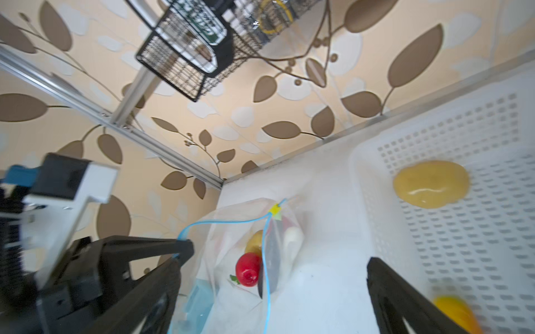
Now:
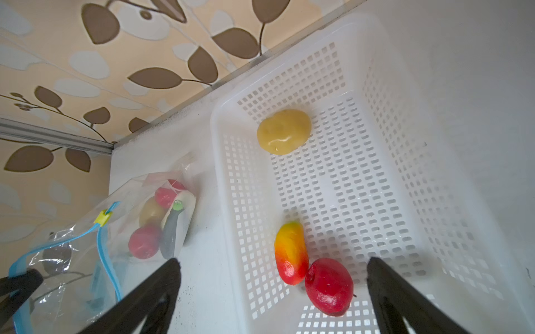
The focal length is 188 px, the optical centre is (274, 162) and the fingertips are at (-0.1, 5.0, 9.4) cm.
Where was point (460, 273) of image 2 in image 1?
out of view
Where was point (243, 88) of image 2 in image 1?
[389, 135]
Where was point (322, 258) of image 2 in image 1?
out of view
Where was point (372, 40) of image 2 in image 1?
out of view
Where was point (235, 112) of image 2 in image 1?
[372, 157]
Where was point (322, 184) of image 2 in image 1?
[495, 256]
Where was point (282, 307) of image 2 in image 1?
out of view
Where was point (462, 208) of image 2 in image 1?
out of view
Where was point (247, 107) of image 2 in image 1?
[385, 154]
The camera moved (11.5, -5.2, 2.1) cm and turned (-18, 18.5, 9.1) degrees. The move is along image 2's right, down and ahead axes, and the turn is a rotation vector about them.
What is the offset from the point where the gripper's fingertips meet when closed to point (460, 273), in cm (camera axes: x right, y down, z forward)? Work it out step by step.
Match in image 1: out of view, so can't triangulate
Estimated depth ≈ 18.9 cm
Right of the camera ≈ 18.8 cm
Down from the camera ≈ 10.5 cm
Offset = (right, down, depth) - fingertips = (18.8, 10.5, 18.9) - (-0.1, 5.0, 9.4) = (18.9, 5.5, 9.5) cm
Is that point where the fingertips would close? no
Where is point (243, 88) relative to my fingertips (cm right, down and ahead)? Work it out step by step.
Match in image 1: (389, 135)
Lens distortion: small
Corrected for the turn = (389, 135) rotated by (18, -18.5, -9.1) degrees = (315, 64)
Parallax in x = 315 - 243 = 72 px
Pixels from centre = 315 - 274 = 41 px
Depth = (focal length * move right - pixels from centre * move ahead) / parallax = (188 * 11.5 - 41 * 2.1) / 72 = (2162 - 86.1) / 72 = 2075.9 / 72 = 28.8 cm
Right of the camera ≈ -4.8 cm
Down from the camera ≈ -10.7 cm
Offset = (right, down, depth) - fingertips = (-4.8, -10.7, 28.8) - (-0.1, 5.0, 9.4) = (-4.7, -15.7, 19.4) cm
Is that point where the fingertips would close? no
